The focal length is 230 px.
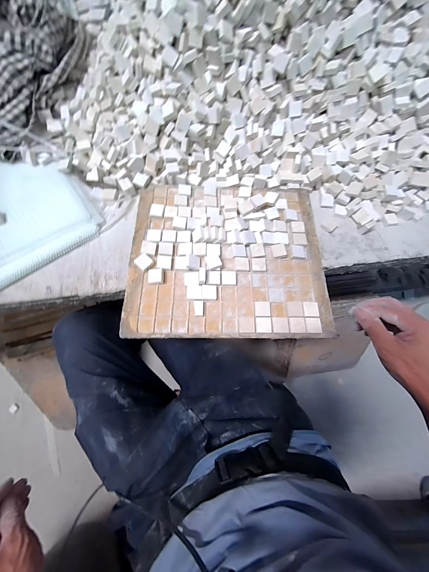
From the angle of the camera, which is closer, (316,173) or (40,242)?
(40,242)

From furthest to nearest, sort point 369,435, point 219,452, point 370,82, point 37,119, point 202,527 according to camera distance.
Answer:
1. point 369,435
2. point 37,119
3. point 370,82
4. point 219,452
5. point 202,527

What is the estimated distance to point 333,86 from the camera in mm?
460

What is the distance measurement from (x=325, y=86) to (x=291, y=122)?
0.309 ft

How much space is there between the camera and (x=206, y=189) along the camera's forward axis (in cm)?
47.0

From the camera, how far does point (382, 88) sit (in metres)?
0.460

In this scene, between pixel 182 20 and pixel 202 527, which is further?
pixel 182 20

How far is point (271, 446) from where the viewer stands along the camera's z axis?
0.330m

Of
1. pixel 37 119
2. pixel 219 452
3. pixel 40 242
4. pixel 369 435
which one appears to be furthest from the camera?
pixel 369 435

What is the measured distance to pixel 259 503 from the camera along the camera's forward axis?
253 millimetres

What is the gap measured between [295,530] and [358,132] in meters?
0.652

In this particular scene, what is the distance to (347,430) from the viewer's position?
3.103 feet

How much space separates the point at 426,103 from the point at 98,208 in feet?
2.228

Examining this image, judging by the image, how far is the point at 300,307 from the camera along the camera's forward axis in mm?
385

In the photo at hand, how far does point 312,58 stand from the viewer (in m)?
0.446

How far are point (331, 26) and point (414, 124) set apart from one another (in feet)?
0.827

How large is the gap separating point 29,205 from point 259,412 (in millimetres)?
575

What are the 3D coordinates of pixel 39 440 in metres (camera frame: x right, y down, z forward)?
(-0.637, 0.560, 0.823)

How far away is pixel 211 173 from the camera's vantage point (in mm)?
489

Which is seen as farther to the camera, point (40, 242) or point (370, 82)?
point (370, 82)

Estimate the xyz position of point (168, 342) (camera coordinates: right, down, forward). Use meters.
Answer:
(-0.101, 0.124, 0.496)

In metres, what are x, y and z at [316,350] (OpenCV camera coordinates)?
(0.395, 0.248, 0.873)

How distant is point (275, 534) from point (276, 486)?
0.127 ft
